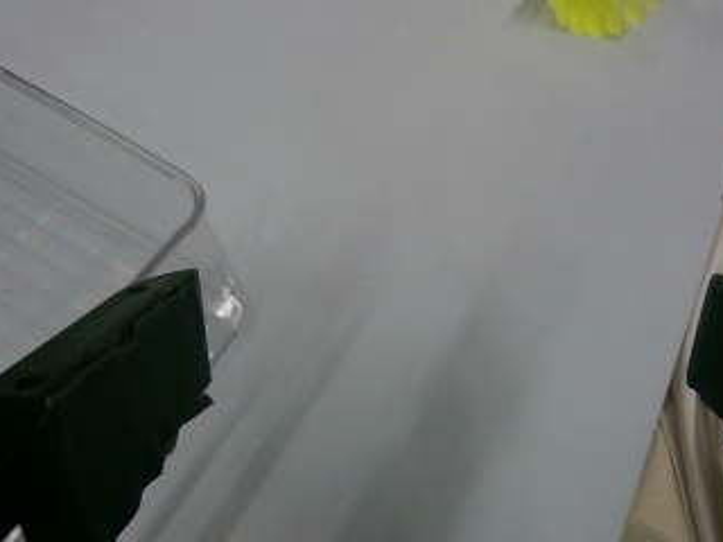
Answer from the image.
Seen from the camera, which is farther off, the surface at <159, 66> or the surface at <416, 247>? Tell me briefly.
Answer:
The surface at <159, 66> is the more distant one.
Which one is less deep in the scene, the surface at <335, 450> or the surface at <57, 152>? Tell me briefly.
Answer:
Going with the surface at <335, 450>.
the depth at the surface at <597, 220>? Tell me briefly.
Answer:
Looks like 22.1cm.
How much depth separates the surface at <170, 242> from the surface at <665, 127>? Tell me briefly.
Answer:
Approximately 12.5cm.
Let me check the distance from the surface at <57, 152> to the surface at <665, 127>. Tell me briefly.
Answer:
Around 29.7cm.
